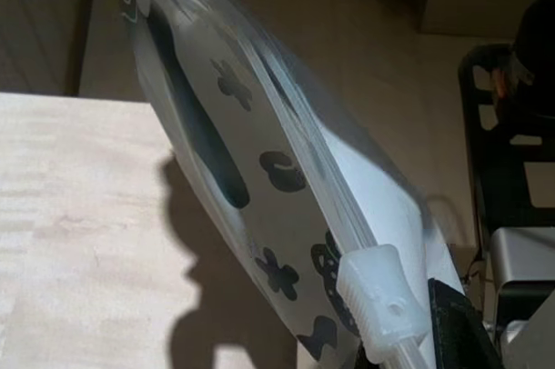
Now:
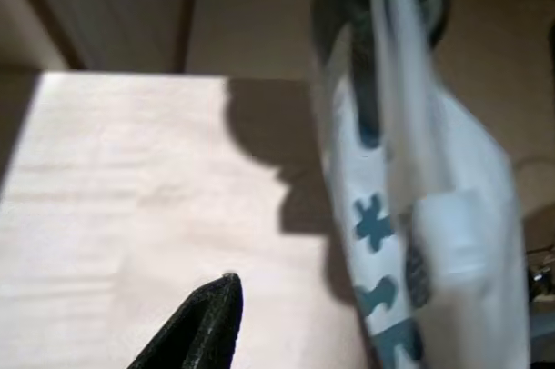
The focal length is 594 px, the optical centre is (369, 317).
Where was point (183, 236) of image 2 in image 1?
[87, 272]
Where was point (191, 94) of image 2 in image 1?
[92, 117]
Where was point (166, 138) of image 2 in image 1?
[67, 164]
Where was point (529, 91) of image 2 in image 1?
[433, 123]
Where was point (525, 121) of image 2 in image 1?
[430, 152]
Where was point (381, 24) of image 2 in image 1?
moved
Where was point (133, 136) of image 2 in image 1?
[27, 162]
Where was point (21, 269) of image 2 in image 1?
out of view
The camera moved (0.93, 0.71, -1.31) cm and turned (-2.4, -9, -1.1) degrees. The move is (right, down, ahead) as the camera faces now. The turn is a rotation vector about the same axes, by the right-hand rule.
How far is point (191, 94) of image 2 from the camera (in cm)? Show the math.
In image 1: (92, 117)
Lens distortion: small
Without the rotation = (92, 117) rotated by (2.4, 9, 1.1) degrees = (199, 97)
Parallax in x = 199 - 191 = 8 px, too small to triangulate
Depth by eye ~ 35.0 cm
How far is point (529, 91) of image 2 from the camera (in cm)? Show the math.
In image 1: (433, 123)
Lens distortion: small
Without the rotation = (433, 123) rotated by (2.4, 9, 1.1) degrees = (536, 91)
Parallax in x = 536 - 529 = 7 px, too small to triangulate
Depth by eye ~ 130.0 cm
